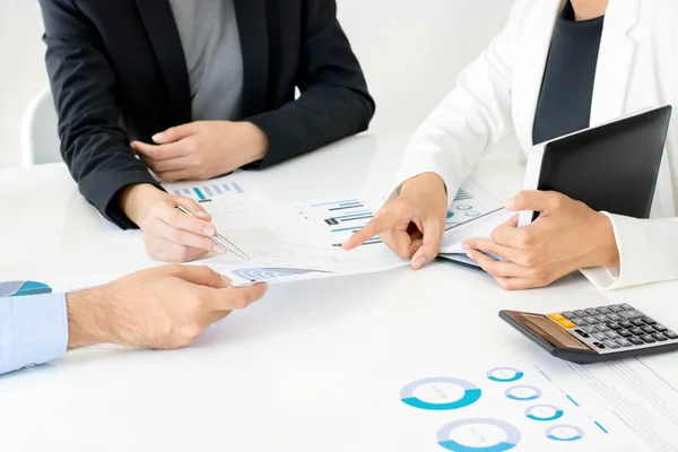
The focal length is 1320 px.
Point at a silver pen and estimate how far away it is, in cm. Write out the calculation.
Pixel: (219, 238)
Endpoints: (175, 206), (248, 260)
Size in the image = √((248 - 175)² + (260 - 206)²) = 91 px
True size ≈ 11.0 cm
Depth = focal length · true size / size in the image = 1320 · 11.0 / 91 = 159.6 cm
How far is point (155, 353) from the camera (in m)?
1.38
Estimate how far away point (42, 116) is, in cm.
204.8
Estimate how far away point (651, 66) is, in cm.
167.5
